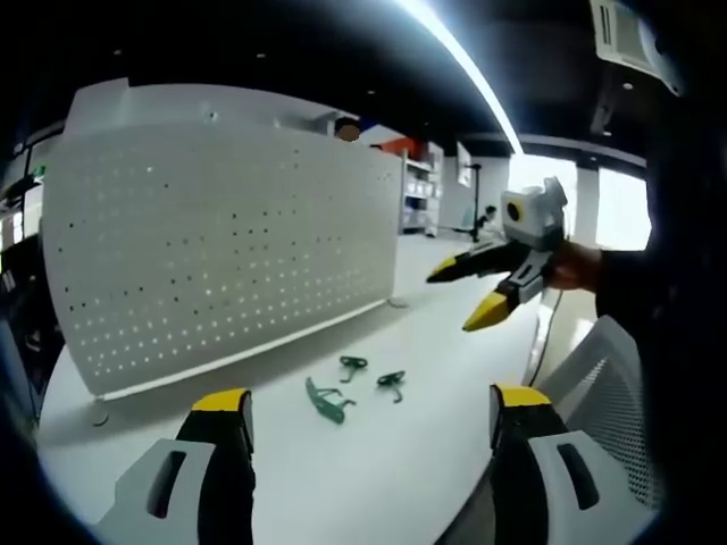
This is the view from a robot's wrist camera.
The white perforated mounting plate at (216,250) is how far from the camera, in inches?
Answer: The white perforated mounting plate at (216,250) appears at a camera distance of 11.4 in.
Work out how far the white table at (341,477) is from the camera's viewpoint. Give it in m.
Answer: Along the camera's viewing axis, the white table at (341,477) is 0.178 m out.
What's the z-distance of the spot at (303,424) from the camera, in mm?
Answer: Measured from the camera, the spot at (303,424) is 245 mm away.
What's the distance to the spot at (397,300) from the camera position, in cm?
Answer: The range from the camera to the spot at (397,300) is 63.1 cm.
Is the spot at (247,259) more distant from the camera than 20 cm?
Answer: Yes
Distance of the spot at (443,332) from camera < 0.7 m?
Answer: Yes
